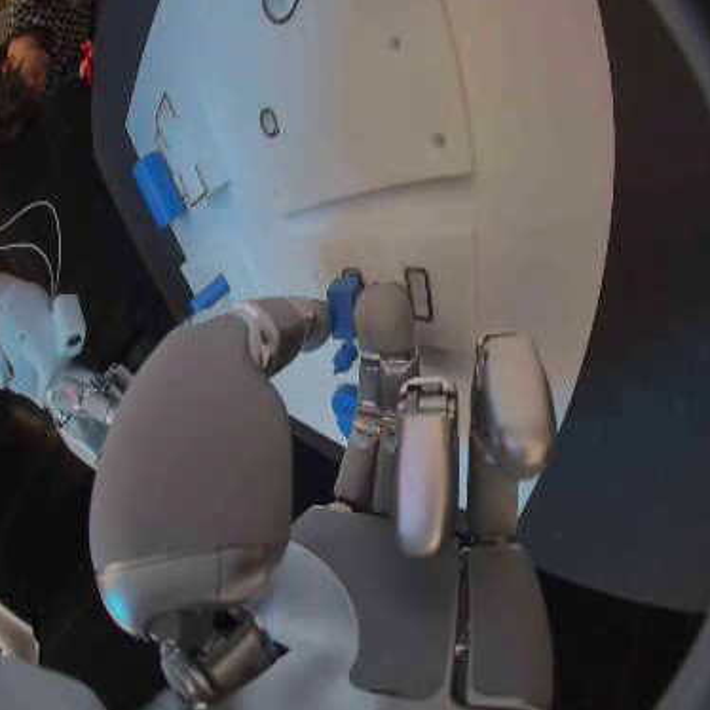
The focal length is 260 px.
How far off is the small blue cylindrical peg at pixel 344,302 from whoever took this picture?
12.7 cm
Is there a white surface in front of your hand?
Yes, a white surface is in front of your hand.
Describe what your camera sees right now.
A grey robotic hand holds a small blue piece over a white surface marked with dark outlined shapes, with other blue pieces lying nearby.
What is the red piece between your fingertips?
It's not red; the piece is blue.
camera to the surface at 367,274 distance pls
13.3 cm
